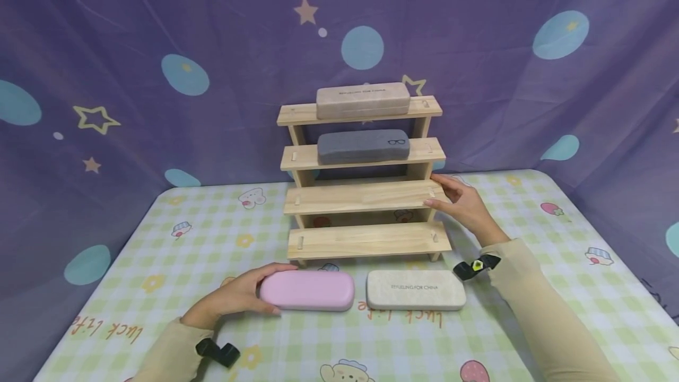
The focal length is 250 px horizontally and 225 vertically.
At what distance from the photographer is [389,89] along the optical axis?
1.443ft

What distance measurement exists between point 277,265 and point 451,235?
354mm

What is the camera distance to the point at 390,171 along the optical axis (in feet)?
2.096

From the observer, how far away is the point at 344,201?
0.458 m

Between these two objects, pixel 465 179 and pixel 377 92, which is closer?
pixel 377 92

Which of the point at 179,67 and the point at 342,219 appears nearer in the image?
the point at 179,67

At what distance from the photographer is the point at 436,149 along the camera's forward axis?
465mm

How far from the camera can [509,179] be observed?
2.041 feet

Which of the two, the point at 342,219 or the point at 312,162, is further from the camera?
the point at 342,219

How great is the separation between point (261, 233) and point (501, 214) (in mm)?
530

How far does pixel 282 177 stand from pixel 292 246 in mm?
222

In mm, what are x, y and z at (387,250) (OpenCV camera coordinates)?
(74, 119, 459)

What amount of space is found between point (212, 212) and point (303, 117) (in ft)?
1.139

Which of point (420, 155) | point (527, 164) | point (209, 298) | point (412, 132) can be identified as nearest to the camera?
point (209, 298)

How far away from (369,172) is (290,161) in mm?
249

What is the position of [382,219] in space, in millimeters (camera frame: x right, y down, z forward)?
(81, 70, 565)

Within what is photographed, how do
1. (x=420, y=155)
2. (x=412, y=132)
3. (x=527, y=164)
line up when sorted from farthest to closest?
(x=527, y=164) > (x=412, y=132) > (x=420, y=155)

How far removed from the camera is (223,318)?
1.412ft

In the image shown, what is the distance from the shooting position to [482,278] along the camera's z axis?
0.456 m

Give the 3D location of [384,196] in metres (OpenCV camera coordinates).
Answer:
(0.069, 0.011, 0.459)

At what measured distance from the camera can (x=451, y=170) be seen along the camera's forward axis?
2.106ft

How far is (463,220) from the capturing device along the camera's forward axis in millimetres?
418

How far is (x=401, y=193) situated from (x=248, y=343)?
0.372 m
